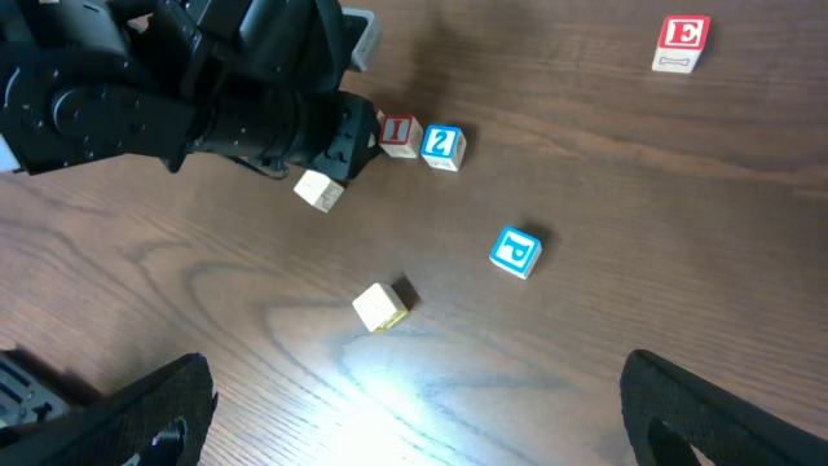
Query: Fingertips to the white block near (381, 308): how far?
A: 10.2 inches B: 18.2 inches C: 32.4 inches
Result: A
